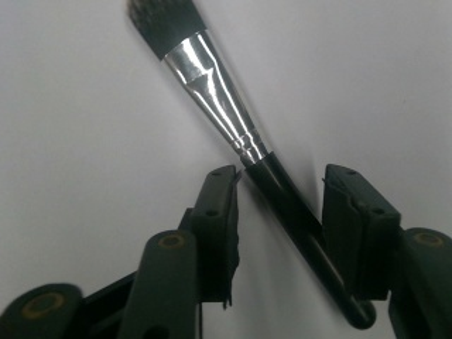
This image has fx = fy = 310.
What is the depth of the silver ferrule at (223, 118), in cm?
10.7
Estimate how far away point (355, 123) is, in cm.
11.6
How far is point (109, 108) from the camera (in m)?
0.11
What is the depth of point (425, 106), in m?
0.12
